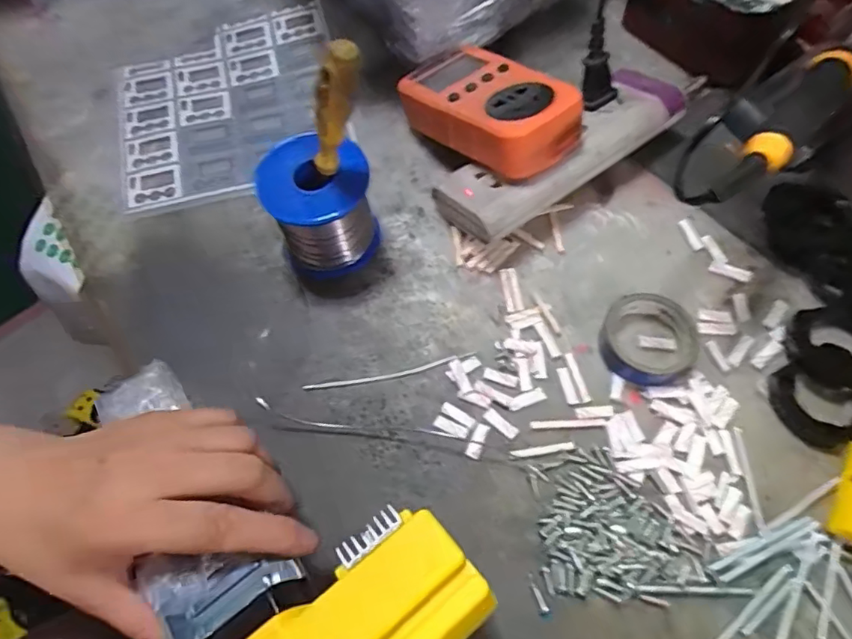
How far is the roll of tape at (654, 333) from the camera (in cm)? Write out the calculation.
Endpoints: (597, 338), (699, 338)
Actual span ≈ 6.0 cm
Span in the image = 699 - 597 = 102 px
Focal length ≈ 550 px
Distance = focal length × actual span / span in the image = 550 × 6.0 / 102 = 32.4 cm
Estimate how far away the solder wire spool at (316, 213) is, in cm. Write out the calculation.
Endpoints: (314, 132), (315, 278)
Actual span ≈ 9.0 cm
Span in the image = √((315 - 314)² + (278 - 132)²) = 146 px
Distance = focal length × actual span / span in the image = 550 × 9.0 / 146 = 33.9 cm
